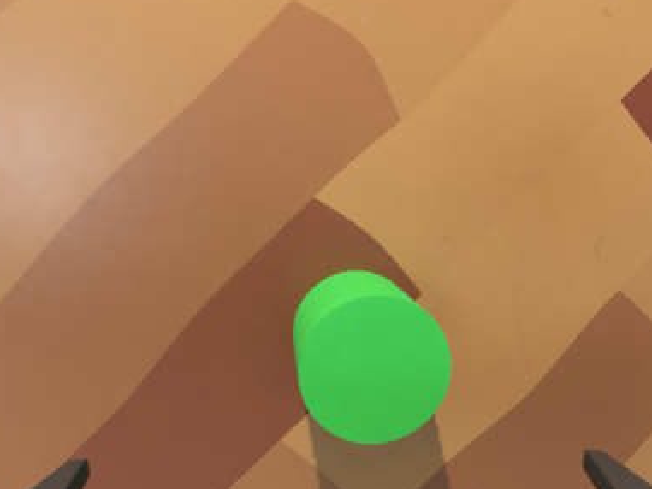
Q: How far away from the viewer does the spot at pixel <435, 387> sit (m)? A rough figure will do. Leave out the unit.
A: 0.16
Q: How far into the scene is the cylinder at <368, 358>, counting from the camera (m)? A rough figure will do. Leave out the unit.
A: 0.16
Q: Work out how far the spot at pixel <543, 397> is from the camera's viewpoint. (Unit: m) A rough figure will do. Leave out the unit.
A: 0.21
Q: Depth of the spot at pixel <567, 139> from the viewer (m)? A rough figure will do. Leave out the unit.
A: 0.20
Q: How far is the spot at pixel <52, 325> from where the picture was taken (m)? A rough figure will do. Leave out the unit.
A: 0.19
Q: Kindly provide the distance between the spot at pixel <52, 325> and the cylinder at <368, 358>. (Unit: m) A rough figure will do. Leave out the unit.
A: 0.11
